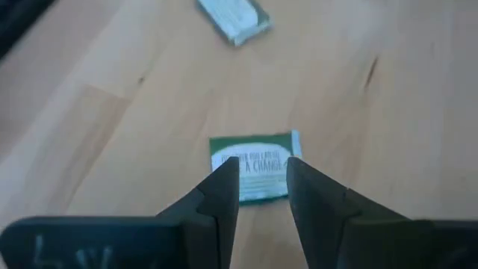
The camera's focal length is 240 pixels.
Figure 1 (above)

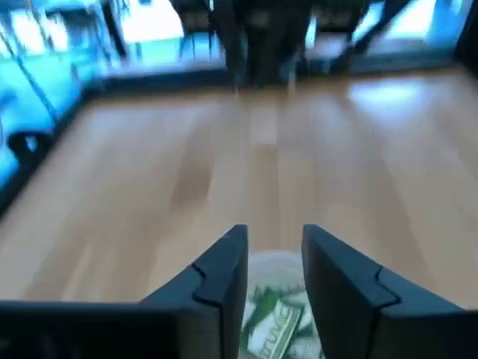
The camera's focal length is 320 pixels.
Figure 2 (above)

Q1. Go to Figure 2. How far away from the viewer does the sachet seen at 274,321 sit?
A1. 0.250 meters.

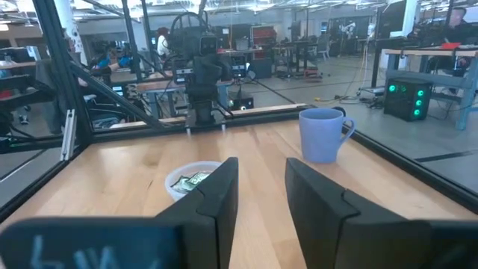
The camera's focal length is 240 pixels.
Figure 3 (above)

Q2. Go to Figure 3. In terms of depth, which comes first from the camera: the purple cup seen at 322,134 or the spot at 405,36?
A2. The purple cup seen at 322,134.

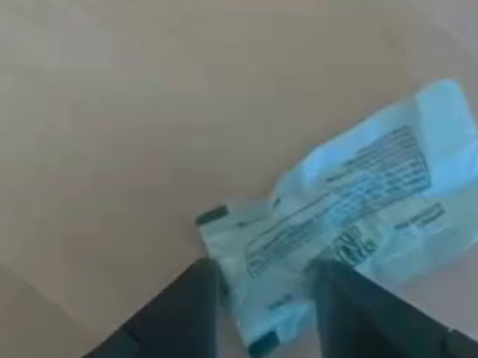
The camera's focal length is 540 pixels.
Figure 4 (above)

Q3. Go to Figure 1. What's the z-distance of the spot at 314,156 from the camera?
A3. 0.140 meters.

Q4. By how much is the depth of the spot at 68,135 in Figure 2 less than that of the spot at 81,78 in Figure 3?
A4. 0.100 meters.

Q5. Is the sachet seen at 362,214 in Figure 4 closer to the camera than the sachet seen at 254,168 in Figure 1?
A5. Yes.

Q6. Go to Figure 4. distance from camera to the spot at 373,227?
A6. 0.105 meters.

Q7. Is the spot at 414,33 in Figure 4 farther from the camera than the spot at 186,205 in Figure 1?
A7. Yes.

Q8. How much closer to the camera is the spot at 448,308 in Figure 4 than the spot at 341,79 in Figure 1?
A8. 0.053 meters.

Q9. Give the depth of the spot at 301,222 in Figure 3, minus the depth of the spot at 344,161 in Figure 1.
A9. -0.055 meters.

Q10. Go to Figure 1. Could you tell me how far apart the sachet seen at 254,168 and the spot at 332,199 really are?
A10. 0.068 meters.

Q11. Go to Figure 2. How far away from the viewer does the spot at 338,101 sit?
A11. 0.539 meters.

